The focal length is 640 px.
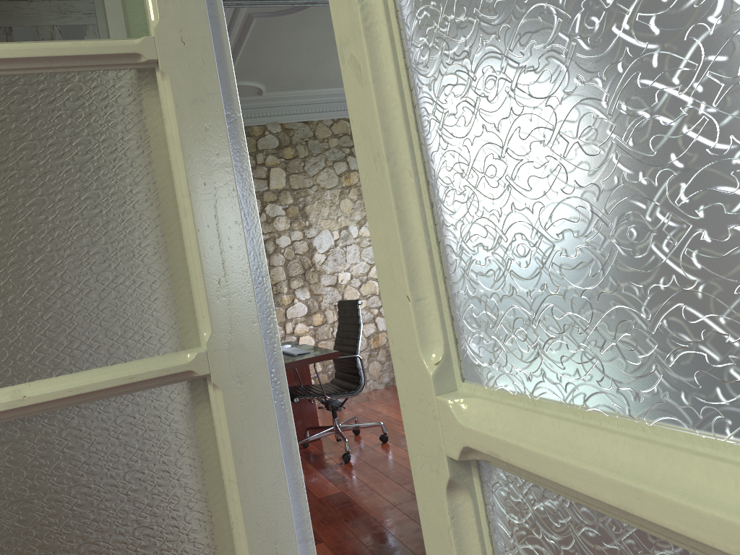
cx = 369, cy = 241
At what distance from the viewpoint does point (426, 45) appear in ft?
1.05

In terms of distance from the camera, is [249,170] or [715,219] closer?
[715,219]

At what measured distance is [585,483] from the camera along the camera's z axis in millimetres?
231

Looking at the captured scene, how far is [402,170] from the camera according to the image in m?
0.35

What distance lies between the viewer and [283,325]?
6.16m

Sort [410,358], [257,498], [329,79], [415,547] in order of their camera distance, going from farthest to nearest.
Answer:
[329,79] → [415,547] → [257,498] → [410,358]

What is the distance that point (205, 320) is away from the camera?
867 mm

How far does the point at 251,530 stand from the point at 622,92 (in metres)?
0.82

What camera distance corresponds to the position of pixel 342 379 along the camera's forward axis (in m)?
4.67

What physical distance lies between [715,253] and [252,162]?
620cm

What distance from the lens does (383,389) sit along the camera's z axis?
636 cm

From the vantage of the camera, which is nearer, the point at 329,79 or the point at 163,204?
the point at 163,204

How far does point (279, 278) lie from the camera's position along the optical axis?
20.3 feet

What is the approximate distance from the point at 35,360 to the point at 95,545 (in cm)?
24

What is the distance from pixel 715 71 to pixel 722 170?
0.09 ft

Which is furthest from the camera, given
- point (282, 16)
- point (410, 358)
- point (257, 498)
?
point (282, 16)

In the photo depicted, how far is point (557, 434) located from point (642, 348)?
0.06 metres

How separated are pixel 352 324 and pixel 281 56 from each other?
2208 millimetres

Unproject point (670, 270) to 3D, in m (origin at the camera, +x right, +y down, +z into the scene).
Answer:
(0.09, 0.01, 0.20)

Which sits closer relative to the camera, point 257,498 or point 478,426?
point 478,426

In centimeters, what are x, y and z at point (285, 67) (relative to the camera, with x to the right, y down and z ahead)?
(-71, -146, 537)

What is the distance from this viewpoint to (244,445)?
0.86 meters

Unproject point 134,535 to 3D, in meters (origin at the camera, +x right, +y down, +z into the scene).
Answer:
(-0.30, 0.38, 0.82)
